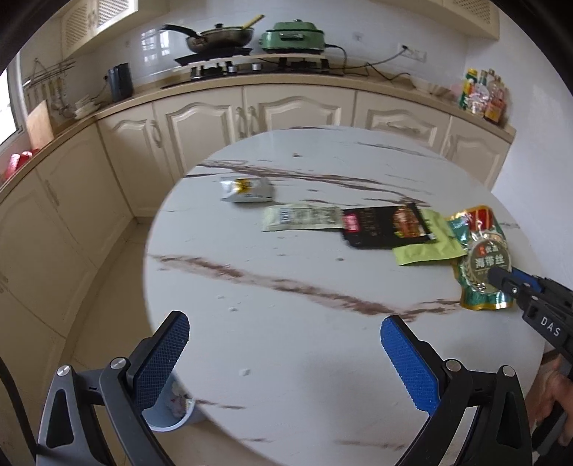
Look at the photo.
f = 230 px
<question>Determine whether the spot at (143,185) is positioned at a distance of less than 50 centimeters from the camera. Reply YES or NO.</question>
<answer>NO</answer>
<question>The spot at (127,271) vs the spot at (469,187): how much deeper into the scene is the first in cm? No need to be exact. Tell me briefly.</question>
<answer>Around 71 centimeters, I think.</answer>
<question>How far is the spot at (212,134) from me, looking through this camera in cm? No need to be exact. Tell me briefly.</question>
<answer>Its depth is about 85 centimeters.</answer>
